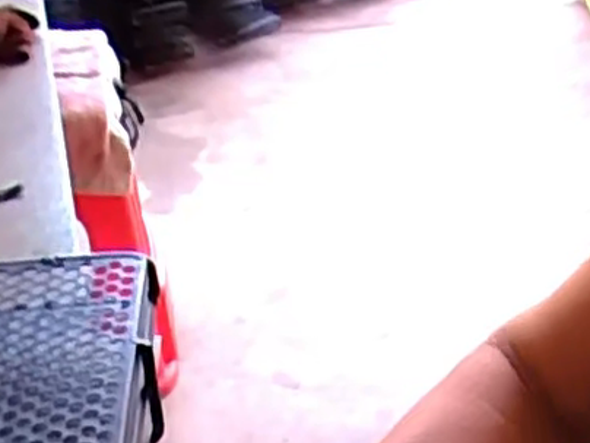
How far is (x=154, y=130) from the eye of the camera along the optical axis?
1820 millimetres

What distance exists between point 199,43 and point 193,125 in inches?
7.28

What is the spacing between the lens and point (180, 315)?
1424 millimetres

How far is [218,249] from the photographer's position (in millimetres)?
1563

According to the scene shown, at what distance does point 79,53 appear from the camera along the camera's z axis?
1193mm

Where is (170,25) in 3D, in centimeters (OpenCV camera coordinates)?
(-24.7, -38.9, 186.8)

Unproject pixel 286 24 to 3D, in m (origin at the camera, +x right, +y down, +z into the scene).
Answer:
(-0.017, -0.434, 2.049)

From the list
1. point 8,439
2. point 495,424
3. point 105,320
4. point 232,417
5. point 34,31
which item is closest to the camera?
point 495,424

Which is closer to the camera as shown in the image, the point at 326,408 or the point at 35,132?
the point at 35,132

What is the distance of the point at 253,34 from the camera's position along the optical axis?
6.553ft

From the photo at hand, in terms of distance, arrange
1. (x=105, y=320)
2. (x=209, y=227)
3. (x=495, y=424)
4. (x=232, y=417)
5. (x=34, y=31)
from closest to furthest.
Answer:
(x=495, y=424) → (x=105, y=320) → (x=34, y=31) → (x=232, y=417) → (x=209, y=227)

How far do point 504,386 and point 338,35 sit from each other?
189.2 cm

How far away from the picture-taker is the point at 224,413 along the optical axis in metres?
1.323

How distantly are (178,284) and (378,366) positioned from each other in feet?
1.097

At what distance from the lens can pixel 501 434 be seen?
0.346m

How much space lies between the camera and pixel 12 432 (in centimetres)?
49.1

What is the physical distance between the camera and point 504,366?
14.24 inches

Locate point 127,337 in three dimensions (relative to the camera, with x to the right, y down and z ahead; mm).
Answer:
(-95, 66, 536)

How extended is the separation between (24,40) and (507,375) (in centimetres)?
75.5

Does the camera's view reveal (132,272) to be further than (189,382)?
No

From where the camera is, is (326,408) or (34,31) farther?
(326,408)

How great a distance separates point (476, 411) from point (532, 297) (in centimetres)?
189.6

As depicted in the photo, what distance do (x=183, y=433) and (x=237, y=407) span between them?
8.4 cm
